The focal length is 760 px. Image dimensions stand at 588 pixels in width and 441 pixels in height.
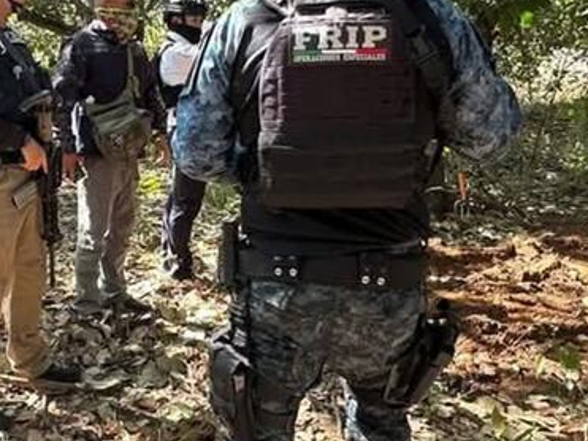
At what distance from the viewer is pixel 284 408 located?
2078 mm

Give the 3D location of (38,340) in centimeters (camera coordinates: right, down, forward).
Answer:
(-130, 61, 370)

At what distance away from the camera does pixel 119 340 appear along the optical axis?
4.38 meters

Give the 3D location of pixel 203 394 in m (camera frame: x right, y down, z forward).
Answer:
(-0.47, 0.89, 3.81)

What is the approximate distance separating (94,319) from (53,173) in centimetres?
133

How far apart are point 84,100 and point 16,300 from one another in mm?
1501

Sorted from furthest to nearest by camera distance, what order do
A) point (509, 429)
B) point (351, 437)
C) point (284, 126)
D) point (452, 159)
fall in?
point (452, 159)
point (509, 429)
point (351, 437)
point (284, 126)

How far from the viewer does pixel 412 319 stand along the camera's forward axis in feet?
7.11

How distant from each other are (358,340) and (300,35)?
2.65 ft

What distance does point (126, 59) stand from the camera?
15.5 ft

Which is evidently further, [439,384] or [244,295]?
[439,384]

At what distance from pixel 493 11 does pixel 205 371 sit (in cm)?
465

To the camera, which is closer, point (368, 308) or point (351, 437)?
point (368, 308)

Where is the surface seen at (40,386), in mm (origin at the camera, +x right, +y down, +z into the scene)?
(-1309, 852, 3731)

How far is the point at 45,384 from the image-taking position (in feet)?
12.3

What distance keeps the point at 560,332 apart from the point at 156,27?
11154mm

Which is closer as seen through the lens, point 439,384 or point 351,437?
point 351,437

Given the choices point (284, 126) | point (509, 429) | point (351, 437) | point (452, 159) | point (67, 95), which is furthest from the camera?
point (452, 159)

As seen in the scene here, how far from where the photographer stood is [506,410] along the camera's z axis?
3.84m

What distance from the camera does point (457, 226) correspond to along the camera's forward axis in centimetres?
740

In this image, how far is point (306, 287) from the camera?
2056 millimetres

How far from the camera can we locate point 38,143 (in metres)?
3.33

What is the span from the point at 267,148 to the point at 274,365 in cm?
60
